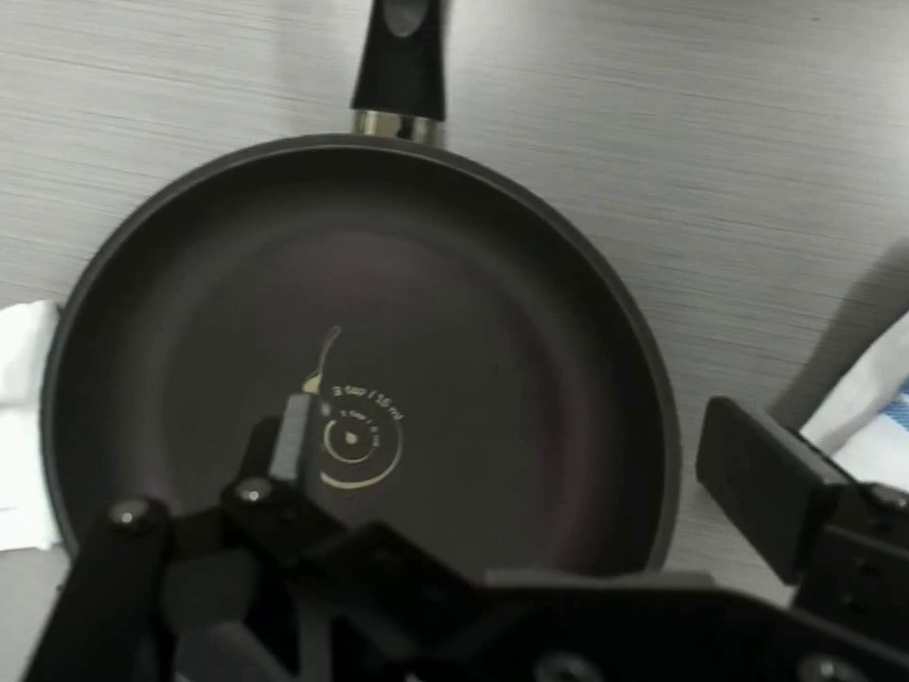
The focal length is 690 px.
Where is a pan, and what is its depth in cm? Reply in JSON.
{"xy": [341, 268], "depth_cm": 38.8}
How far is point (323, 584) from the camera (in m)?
0.092
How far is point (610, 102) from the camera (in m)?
0.356
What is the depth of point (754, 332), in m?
0.362
